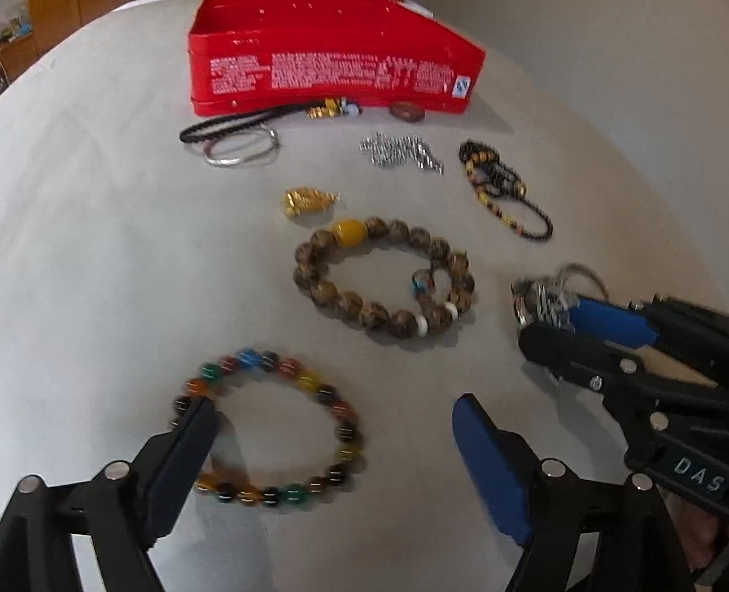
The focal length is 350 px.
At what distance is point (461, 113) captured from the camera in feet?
0.93

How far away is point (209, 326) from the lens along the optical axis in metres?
0.13

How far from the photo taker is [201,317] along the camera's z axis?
0.13 m

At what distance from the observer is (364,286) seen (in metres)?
0.15

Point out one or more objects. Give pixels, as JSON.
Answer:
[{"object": "multicoloured glass-bead bracelet", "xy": [273, 428]}]

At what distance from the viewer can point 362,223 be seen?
16.5 cm

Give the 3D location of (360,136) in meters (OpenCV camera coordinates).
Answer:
(-0.001, -0.111, 0.223)

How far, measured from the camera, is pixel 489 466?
0.08 m

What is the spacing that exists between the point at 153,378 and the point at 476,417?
0.375ft

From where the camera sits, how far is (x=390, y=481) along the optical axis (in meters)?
0.11

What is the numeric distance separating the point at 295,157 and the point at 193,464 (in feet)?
0.58

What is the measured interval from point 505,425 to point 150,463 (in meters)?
0.13

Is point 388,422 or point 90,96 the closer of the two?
point 388,422

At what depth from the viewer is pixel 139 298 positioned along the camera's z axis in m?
0.13

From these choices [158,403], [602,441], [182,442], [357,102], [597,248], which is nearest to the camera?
[182,442]

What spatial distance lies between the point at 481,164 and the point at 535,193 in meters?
0.05

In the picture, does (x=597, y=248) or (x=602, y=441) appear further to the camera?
(x=597, y=248)

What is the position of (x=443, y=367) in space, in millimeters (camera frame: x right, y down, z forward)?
(33, 29, 139)
